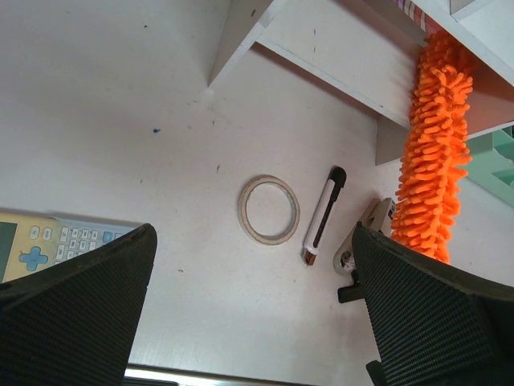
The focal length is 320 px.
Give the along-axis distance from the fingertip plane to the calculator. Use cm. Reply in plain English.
Projected onto the approach axis, the distance from the fingertips to the calculator comes to 6.7 centimeters.
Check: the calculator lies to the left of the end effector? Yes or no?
Yes
